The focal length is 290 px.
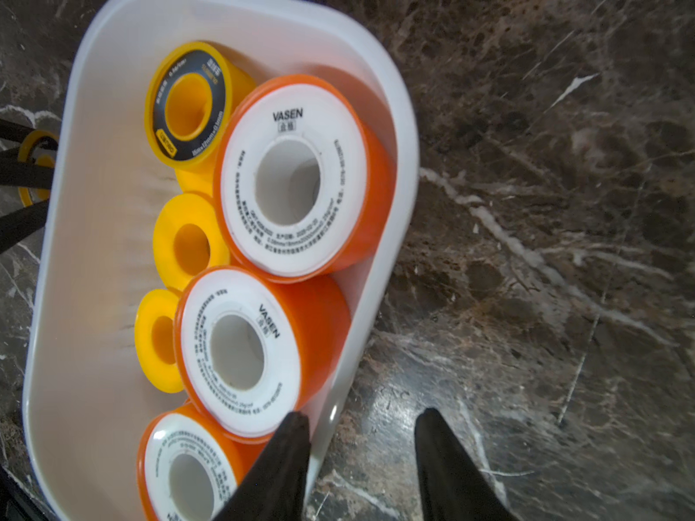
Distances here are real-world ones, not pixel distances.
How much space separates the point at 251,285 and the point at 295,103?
68 mm

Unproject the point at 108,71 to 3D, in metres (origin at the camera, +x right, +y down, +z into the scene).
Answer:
(-0.109, -0.081, 0.139)

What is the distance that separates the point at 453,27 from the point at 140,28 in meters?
0.140

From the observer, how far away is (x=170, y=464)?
15.0 centimetres

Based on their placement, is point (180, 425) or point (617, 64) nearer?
point (617, 64)

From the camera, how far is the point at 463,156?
137 mm

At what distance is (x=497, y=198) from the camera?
0.132 meters

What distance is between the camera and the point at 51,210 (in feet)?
0.505

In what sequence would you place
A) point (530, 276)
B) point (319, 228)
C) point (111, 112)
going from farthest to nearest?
point (111, 112) > point (530, 276) > point (319, 228)

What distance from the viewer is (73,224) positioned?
0.161 metres

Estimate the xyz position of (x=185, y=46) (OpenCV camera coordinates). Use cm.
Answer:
(-7.6, -9.4, 14.0)

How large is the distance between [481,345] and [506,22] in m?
0.139

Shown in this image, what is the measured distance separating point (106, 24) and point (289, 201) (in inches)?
4.04

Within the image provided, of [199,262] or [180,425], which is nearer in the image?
[180,425]

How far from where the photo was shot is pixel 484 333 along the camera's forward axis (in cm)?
13.8

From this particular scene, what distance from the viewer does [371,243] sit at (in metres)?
0.108

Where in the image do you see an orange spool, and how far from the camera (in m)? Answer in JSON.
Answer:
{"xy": [239, 352], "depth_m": 0.136}

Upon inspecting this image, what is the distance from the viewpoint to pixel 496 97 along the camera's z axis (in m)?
0.130
